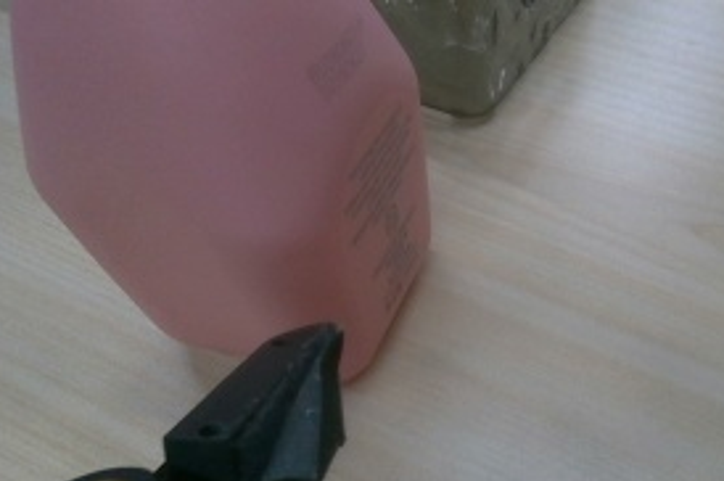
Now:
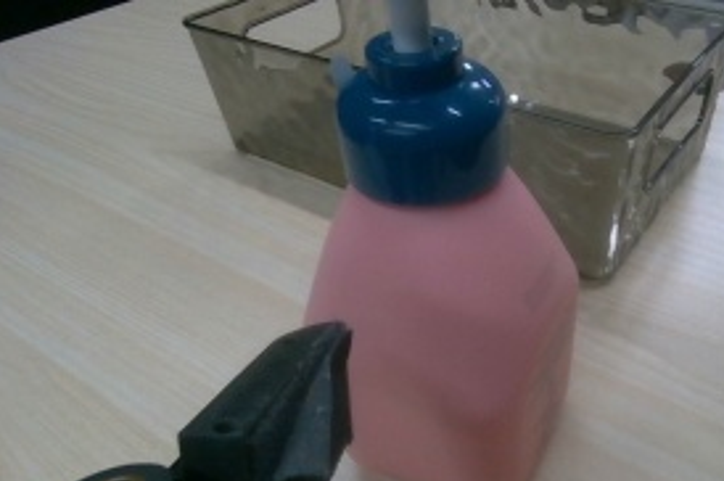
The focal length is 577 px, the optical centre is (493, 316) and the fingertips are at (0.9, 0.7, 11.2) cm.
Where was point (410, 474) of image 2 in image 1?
[231, 342]
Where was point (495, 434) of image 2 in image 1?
[302, 271]
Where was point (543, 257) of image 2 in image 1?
[338, 23]
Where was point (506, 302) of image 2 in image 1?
[282, 82]
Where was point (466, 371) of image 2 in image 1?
[241, 184]
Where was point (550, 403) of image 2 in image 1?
[398, 244]
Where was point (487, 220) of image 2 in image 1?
out of view
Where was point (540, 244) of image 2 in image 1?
[334, 6]
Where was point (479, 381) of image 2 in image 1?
[263, 199]
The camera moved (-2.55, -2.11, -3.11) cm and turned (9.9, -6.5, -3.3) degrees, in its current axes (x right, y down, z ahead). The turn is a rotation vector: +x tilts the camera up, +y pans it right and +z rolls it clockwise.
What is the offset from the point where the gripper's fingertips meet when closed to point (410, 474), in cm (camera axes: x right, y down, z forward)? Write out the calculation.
Match in image 1: (231, 342)
Lens distortion: small
Without the rotation = (231, 342) rotated by (-9.9, 6.5, 3.3) degrees = (298, 427)
Shift in x = 298 - 410 = -112 px
Pixels from centre = 298 - 493 = -195 px
Depth = (focal length * move right - pixels from centre * move ahead) / shift = (577 * (-2.55) - (-195) * (-3.11)) / (-112) = (-1471.35 - 606.45) / (-112) = -2077.8 / (-112) = 18.6 cm
Right of the camera = (x - centre x) * depth / focal length = (410 - 493) * 18.6 / 577 = -2.7 cm
Down from the camera = (y - centre y) * depth / focal length = (474 - 316) * 18.6 / 577 = 5.1 cm
Offset = (right, down, depth) - fingertips = (-2.7, 5.1, 18.6) - (0.9, 0.7, 11.2) = (-3.6, 4.4, 7.4) cm
Is that point where the fingertips would close? no
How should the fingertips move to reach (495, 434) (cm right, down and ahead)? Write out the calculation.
Match in image 1: (302, 271)
Lens distortion: small
Without the rotation = (302, 271) rotated by (-9.9, 6.5, 3.3) degrees = (372, 362)
Shift in x = 372 - 495 = -123 px
Pixels from centre = 372 - 493 = -121 px
Depth = (focal length * move right - pixels from centre * move ahead) / shift = (577 * (-2.55) - (-121) * (-3.11)) / (-123) = (-1471.35 - 376.31) / (-123) = -1847.66 / (-123) = 15.0 cm
Right of the camera = (x - centre x) * depth / focal length = (495 - 493) * 15.0 / 577 = 0.1 cm
Down from the camera = (y - centre y) * depth / focal length = (434 - 316) * 15.0 / 577 = 3.1 cm
Offset = (right, down, depth) - fingertips = (0.1, 3.1, 15.0) - (0.9, 0.7, 11.2) = (-0.8, 2.4, 3.8) cm
Is that point where the fingertips would close? no
